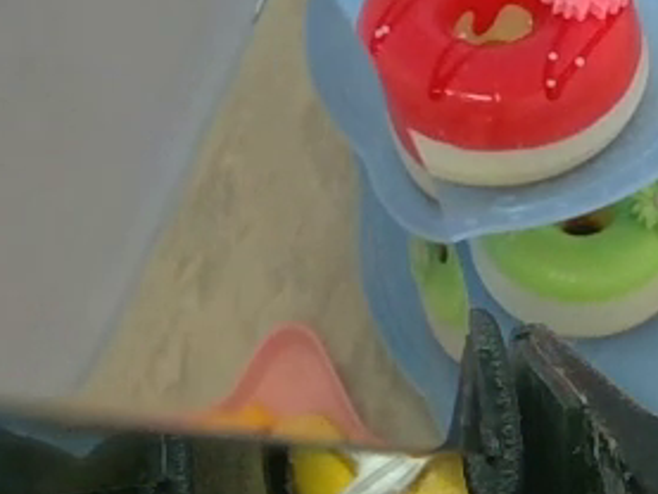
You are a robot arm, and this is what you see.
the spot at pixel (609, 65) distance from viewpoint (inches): 8.7
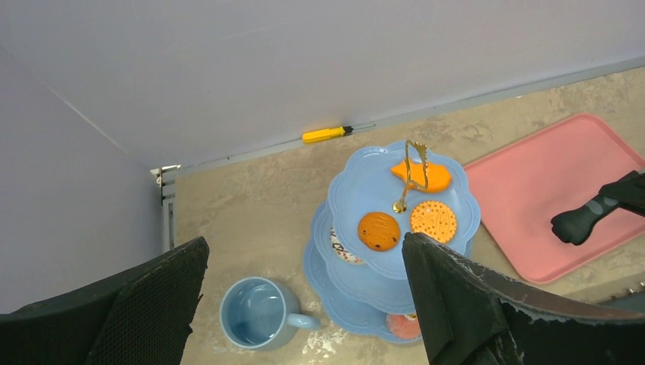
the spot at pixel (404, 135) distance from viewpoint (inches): 24.6
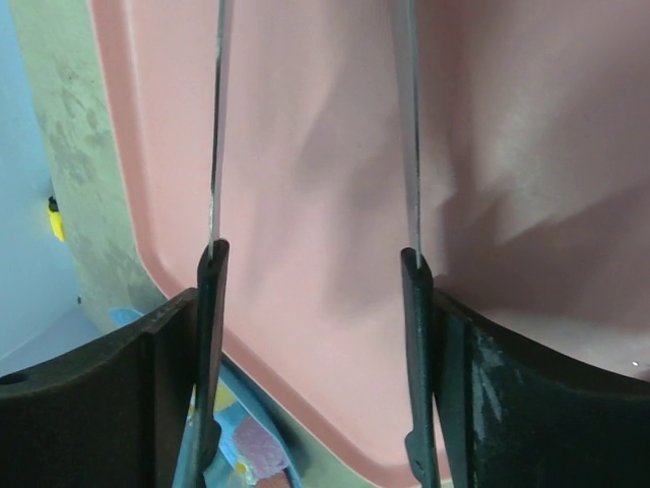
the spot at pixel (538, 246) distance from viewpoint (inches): 4.5
